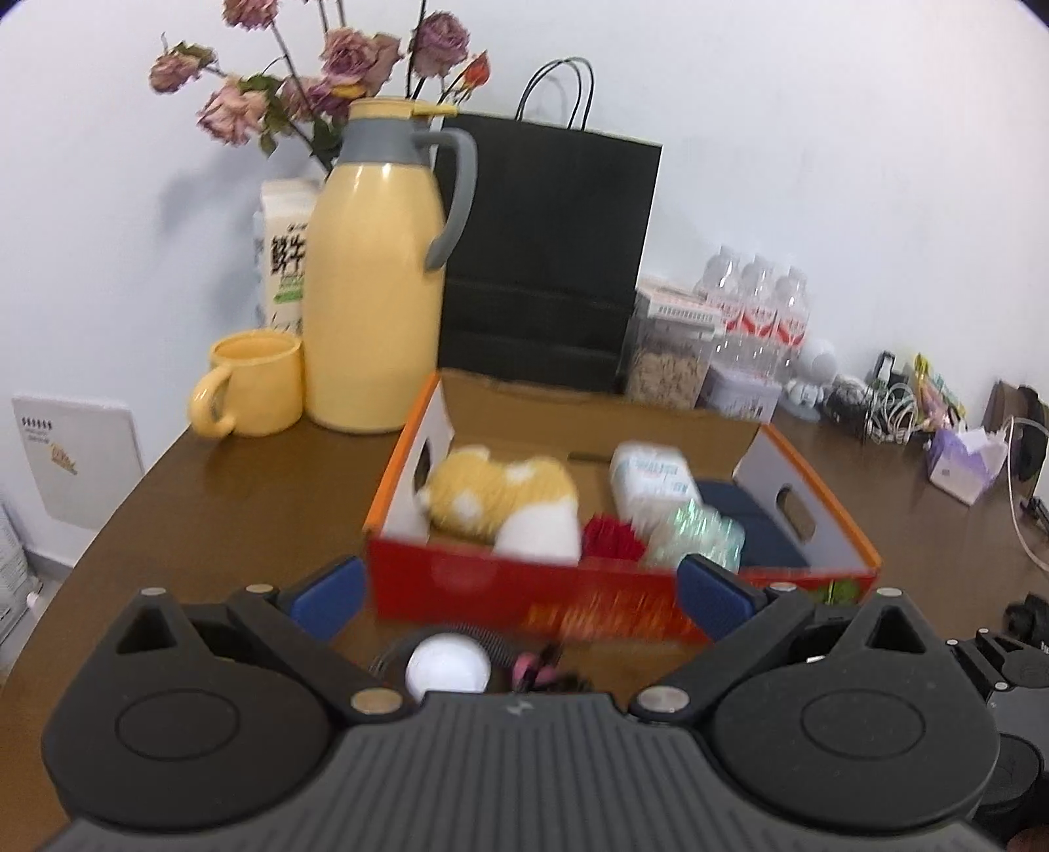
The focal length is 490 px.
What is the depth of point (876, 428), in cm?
69.5
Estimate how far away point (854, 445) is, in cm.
64.0
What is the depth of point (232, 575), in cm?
27.3
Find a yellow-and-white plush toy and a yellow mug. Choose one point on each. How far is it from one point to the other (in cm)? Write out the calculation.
Yellow-and-white plush toy: at (522, 507), depth ~ 30.9 cm
Yellow mug: at (249, 392), depth ~ 39.8 cm
Offset in the image plane ~ 26.4 cm
Depth offset = 39.8 - 30.9 = 8.9 cm
Distance = sqrt(offset in the image plane**2 + depth offset**2) = sqrt(26.4**2 + 8.9**2) = 27.9 cm
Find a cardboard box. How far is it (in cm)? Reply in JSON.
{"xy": [427, 578], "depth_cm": 24.3}
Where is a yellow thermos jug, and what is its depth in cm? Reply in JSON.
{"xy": [380, 240], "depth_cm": 37.9}
